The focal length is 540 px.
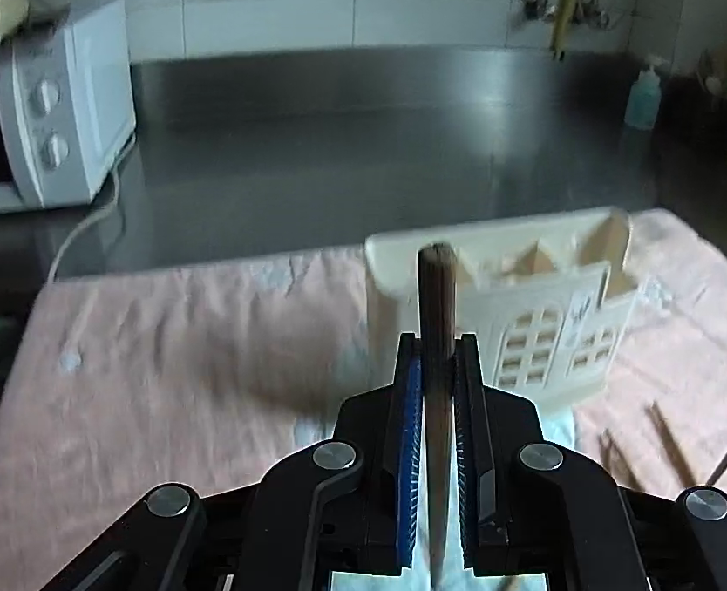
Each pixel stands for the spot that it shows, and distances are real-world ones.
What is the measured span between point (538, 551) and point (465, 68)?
1083 mm

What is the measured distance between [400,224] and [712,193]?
54.7 cm

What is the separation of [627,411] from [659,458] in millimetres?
52

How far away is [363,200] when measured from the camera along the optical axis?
27.77 inches

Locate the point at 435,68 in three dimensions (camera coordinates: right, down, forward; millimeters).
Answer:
(138, -452, 1000)

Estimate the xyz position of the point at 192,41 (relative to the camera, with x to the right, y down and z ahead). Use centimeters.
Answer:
(-33.6, -45.7, 89.1)

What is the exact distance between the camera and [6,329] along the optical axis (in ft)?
1.826

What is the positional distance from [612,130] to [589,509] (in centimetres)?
108.2

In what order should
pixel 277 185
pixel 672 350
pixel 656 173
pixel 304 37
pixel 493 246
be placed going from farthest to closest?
pixel 304 37 > pixel 656 173 > pixel 277 185 > pixel 672 350 > pixel 493 246

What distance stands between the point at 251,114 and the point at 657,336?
0.821 metres

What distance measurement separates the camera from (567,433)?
0.382 meters

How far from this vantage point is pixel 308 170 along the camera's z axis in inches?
30.61

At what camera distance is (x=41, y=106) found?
0.570 meters

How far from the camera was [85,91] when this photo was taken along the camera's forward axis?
622mm

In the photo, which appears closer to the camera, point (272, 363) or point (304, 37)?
point (272, 363)

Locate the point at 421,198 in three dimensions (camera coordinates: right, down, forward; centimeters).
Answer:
(7.7, -13.0, 71.3)

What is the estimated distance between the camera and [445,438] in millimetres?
125

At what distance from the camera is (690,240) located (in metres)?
0.588

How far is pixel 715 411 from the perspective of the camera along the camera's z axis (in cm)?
37.9

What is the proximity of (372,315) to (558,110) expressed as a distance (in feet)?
2.990

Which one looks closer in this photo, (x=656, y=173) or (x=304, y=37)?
(x=656, y=173)

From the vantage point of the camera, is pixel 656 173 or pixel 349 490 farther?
pixel 656 173

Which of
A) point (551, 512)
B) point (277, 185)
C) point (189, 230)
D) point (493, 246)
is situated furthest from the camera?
point (277, 185)
